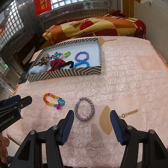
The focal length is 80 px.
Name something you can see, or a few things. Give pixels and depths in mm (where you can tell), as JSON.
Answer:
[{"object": "tray", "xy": [64, 75], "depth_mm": 270}, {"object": "grey bracelet", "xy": [84, 109]}]

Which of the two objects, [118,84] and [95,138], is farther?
[118,84]

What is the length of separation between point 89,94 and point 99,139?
12.5 centimetres

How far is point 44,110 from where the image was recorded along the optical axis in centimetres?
21.7

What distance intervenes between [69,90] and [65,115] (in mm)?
75

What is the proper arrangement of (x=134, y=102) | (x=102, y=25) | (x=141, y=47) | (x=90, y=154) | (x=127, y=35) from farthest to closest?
1. (x=127, y=35)
2. (x=102, y=25)
3. (x=141, y=47)
4. (x=134, y=102)
5. (x=90, y=154)

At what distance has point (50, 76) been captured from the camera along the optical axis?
0.275m

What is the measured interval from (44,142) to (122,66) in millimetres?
297

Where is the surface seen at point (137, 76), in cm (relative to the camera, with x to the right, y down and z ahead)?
(17.6, -2.8, 22.5)

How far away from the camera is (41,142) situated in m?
0.060

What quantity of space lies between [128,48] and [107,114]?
329 mm

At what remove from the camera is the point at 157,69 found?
0.731ft

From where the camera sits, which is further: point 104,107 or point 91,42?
point 91,42

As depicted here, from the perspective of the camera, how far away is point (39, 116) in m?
0.208

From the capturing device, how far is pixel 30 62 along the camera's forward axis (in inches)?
16.16

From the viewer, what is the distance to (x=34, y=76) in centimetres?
27.7

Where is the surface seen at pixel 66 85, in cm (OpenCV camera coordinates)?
(-5.6, 0.5, 25.2)

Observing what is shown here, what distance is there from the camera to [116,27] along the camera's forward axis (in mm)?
330
